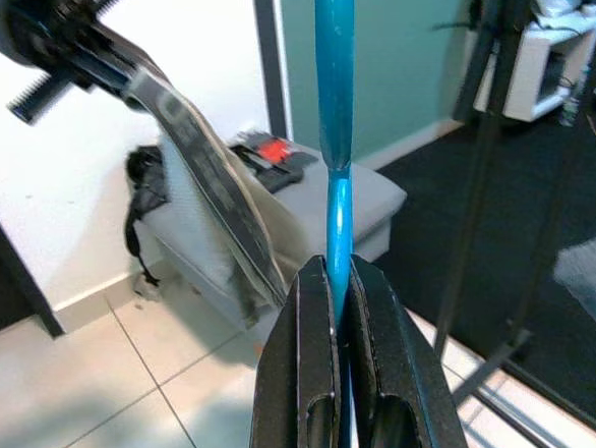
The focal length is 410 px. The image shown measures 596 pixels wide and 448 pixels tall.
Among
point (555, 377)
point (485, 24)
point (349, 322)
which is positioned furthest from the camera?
point (555, 377)

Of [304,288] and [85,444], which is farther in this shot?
[85,444]

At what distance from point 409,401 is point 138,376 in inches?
44.54

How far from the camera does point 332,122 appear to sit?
8.6cm

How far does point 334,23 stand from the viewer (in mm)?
77

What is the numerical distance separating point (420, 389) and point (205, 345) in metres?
1.11

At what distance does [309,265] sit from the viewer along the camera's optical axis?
3.66 inches

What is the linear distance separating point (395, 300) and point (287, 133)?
1.32 metres

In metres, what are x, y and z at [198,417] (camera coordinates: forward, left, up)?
(0.952, 0.229, -0.446)

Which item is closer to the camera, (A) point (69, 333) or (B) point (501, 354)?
(B) point (501, 354)

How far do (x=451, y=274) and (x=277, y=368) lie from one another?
0.50 metres

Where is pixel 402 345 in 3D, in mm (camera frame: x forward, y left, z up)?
(73, -19, -22)

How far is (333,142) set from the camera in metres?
0.09

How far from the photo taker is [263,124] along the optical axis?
4.272 ft

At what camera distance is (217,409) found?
0.96 metres

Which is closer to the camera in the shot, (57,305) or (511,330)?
(511,330)

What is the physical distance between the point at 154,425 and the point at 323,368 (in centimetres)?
103.9

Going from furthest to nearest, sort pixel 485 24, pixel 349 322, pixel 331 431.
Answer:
1. pixel 485 24
2. pixel 349 322
3. pixel 331 431

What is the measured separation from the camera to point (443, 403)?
2.61 inches

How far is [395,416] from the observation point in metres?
0.07

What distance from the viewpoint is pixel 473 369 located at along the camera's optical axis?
3.130ft

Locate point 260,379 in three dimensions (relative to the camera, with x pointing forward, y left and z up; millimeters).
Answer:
(72, 6, -27)
